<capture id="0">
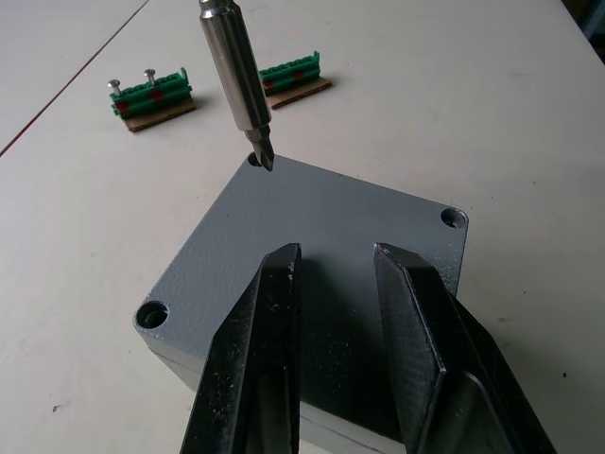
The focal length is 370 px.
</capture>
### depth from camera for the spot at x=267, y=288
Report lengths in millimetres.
The depth is 74 millimeters.

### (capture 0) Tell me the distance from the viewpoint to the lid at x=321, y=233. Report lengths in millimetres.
Approximately 110 millimeters.

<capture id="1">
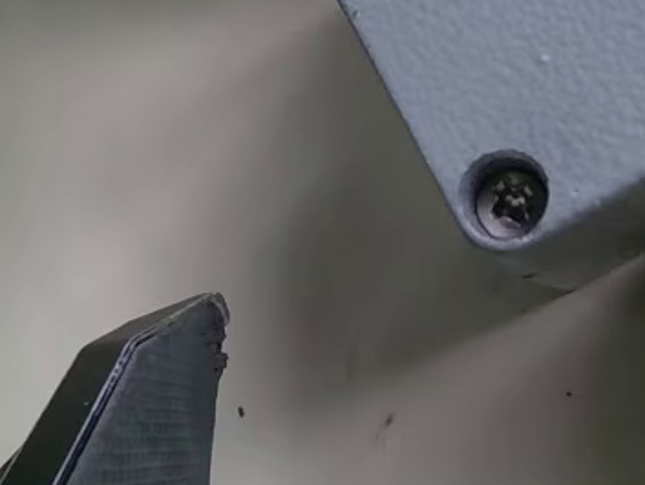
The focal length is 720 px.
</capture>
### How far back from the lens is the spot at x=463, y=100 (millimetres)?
Approximately 69 millimeters.

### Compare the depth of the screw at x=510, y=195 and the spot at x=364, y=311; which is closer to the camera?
Pretty sure it's the screw at x=510, y=195.

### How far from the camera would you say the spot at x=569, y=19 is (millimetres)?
Maybe 66 millimeters.

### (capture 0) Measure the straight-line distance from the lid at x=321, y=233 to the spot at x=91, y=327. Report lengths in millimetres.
Best guess: 110 millimeters.

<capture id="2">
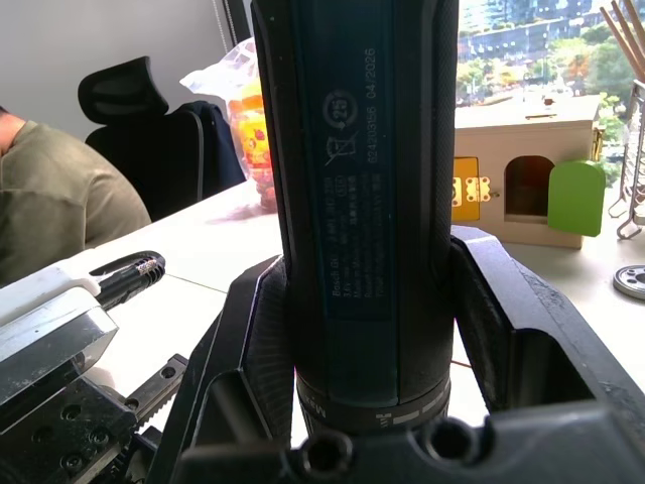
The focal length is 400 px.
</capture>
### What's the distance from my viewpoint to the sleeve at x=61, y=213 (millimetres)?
Maybe 811 millimeters.

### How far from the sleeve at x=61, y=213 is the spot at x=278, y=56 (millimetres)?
Just about 919 millimeters.

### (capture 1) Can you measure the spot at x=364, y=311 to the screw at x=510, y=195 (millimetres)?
My estimate is 57 millimeters.

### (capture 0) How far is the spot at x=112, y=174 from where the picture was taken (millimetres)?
The camera is 205 millimeters from the spot at x=112, y=174.

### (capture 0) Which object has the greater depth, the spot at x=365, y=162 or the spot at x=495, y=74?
The spot at x=495, y=74 is farther.

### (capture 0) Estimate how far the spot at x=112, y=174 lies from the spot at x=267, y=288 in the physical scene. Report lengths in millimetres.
169 millimeters

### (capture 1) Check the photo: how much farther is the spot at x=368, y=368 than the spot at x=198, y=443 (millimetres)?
22 millimeters, approximately.

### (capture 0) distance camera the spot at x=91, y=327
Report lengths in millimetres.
Close to 153 millimeters.

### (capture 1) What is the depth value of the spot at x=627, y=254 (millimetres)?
I'd estimate 95 millimeters.

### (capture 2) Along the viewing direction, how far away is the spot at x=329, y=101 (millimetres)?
About 62 millimeters.

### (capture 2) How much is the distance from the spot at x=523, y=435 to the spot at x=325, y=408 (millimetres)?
It's about 48 millimeters.

